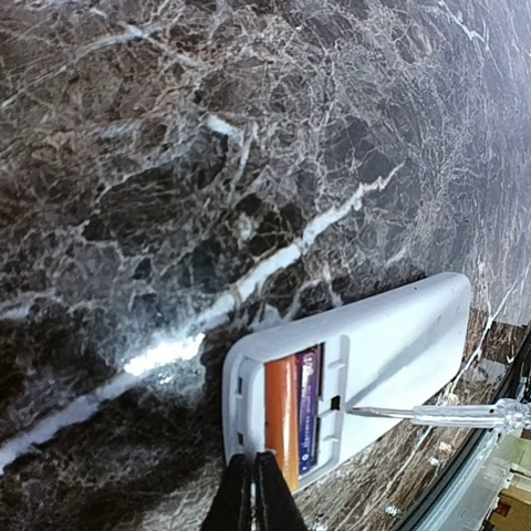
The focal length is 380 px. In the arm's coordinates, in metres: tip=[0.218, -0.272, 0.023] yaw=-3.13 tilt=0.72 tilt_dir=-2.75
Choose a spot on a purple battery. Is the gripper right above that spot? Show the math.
Purple battery: pixel (309, 358)
Going straight down, the gripper lands at: (224, 446)
Offset right in the image ≈ 0.017 m
Offset up in the image ≈ 0.028 m
Image right, in the arm's axes = (cos(yaw), sin(yaw)) = (cos(-3.13), sin(-3.13)) = (-1.000, -0.012)
Image up, in the arm's axes = (-sin(yaw), cos(yaw)) = (0.012, -1.000)
Move = offset right · image right + offset up · image up = 0.017 · (-1.000, -0.012) + 0.028 · (0.012, -1.000) = (-0.017, -0.028) m
Target = tip + move = (0.218, -0.272) + (-0.017, -0.028) = (0.201, -0.300) m
Distance to move = √((-0.017)² + (-0.028)²) = 0.033 m
Lined up (within 0.02 m)? 0.033 ≥ 0.02, so no
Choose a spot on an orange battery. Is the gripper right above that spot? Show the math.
Orange battery: pixel (281, 371)
Going straight down, the gripper lands at: (224, 446)
Offset right in the image ≈ 0.007 m
Offset up in the image ≈ 0.028 m
Image right, in the arm's axes = (cos(yaw), sin(yaw)) = (cos(-3.13), sin(-3.13)) = (-1.000, -0.012)
Image up, in the arm's axes = (-sin(yaw), cos(yaw)) = (0.012, -1.000)
Move = offset right · image right + offset up · image up = 0.007 · (-1.000, -0.012) + 0.028 · (0.012, -1.000) = (-0.007, -0.028) m
Target = tip + move = (0.218, -0.272) + (-0.007, -0.028) = (0.211, -0.300) m
Distance to move = √((-0.007)² + (-0.028)²) = 0.029 m
Lined up (within 0.02 m)? 0.029 ≥ 0.02, so no
